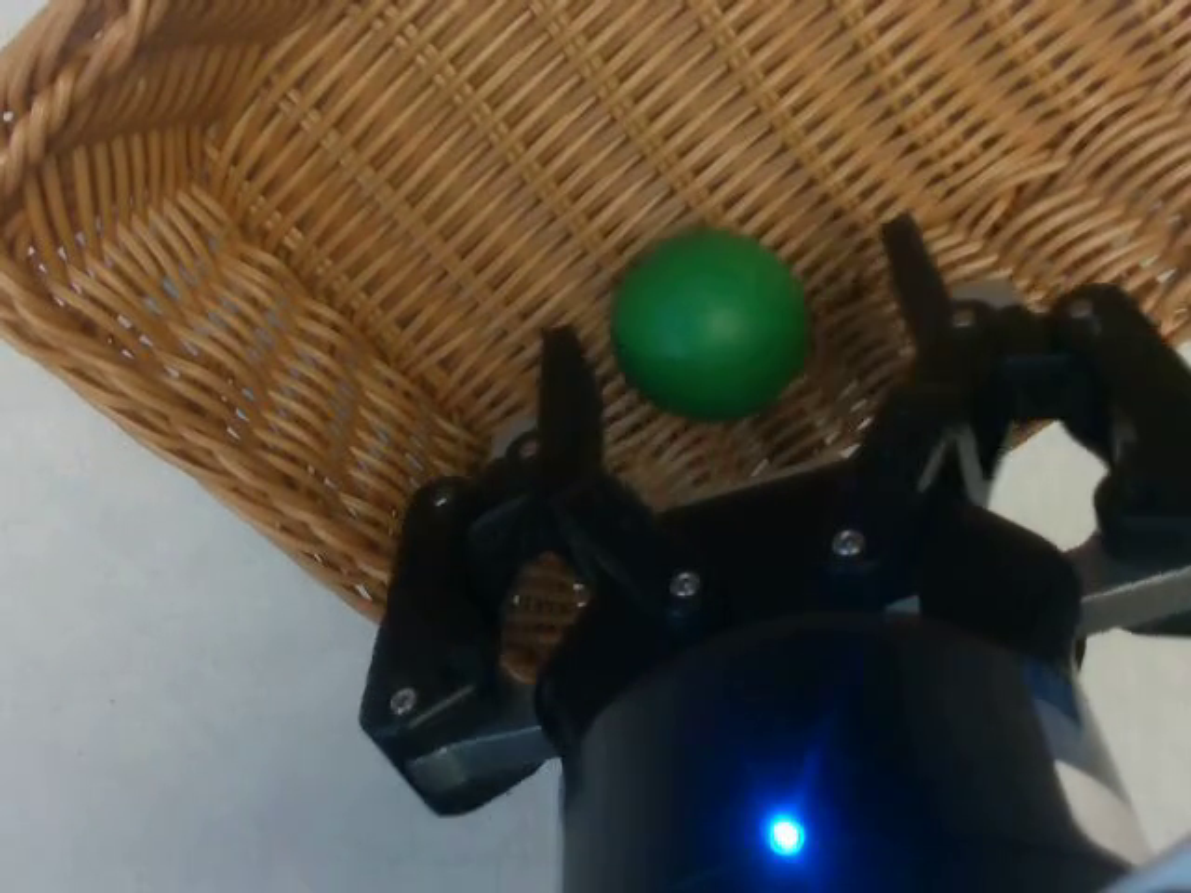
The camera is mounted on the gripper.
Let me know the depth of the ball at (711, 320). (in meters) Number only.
0.233
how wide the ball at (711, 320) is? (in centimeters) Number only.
4.2
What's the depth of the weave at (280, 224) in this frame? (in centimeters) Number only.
26.5
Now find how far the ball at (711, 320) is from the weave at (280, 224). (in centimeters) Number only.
10.6
